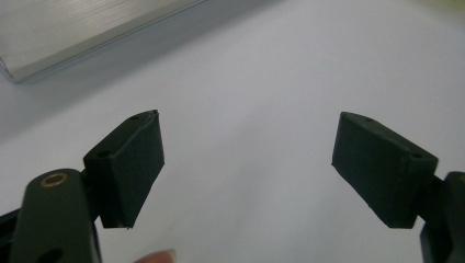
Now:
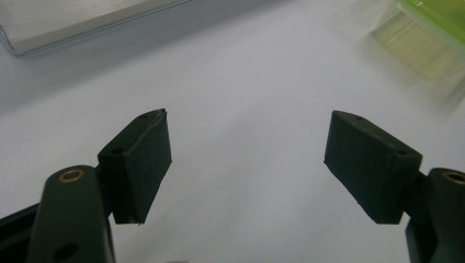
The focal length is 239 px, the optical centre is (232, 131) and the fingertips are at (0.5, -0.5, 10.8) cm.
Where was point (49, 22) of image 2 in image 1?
[44, 48]
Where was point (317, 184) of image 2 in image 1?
[327, 186]
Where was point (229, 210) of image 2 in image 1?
[235, 215]
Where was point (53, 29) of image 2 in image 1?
[47, 54]
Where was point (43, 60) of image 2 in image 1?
[41, 84]
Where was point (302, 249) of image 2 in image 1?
[313, 252]
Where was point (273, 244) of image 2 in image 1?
[282, 248]
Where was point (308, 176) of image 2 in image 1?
[318, 179]
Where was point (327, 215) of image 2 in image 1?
[338, 217]
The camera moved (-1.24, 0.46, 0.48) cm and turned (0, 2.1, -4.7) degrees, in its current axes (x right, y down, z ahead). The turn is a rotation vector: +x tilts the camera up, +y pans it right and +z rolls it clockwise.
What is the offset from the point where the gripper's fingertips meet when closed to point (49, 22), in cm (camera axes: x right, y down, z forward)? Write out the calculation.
In image 1: (44, 48)
Lens distortion: small, but the parallax is too slight for a reliable depth
Depth by eye ≈ 18.6 cm
Right of the camera ≈ -14.4 cm
Down from the camera ≈ -8.6 cm
Offset = (right, down, depth) − fingertips = (-14.4, -8.6, 18.6) − (0.5, -0.5, 10.8) = (-14.9, -8.1, 7.8) cm
Between the fingers? no
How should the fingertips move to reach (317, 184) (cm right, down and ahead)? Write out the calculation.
In image 1: (327, 186)
Lens distortion: small
With the camera's turn undone = (327, 186) rotated by (0, -2.1, 4.7) degrees = (312, 192)
Parallax in y = 192 − 184 = 8 px, too small to triangulate
Depth by eye ≈ 17.7 cm
Right of the camera = (x − centre x) × depth ÷ focal length = (317 − 232) × 17.7 ÷ 239 = 6.3 cm
Down from the camera = (y − centre y) × depth ÷ focal length = (184 − 131) × 17.7 ÷ 239 = 3.9 cm
Offset = (right, down, depth) − fingertips = (6.3, 3.9, 17.7) − (0.5, -0.5, 10.8) = (5.8, 4.4, 6.9) cm
Between the fingers? no
